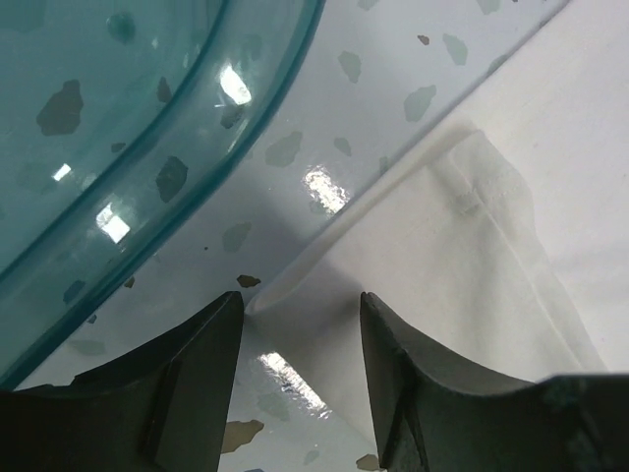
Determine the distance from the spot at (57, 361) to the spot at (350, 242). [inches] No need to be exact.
5
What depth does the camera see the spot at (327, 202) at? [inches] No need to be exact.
6
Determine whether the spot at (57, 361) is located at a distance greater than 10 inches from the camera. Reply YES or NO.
NO.
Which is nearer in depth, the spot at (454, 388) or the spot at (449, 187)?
spot at (454, 388)
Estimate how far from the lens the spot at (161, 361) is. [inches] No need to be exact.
3
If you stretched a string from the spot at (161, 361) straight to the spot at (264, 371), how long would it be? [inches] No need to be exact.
3
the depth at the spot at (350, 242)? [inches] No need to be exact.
6
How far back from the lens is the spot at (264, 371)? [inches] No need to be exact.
6
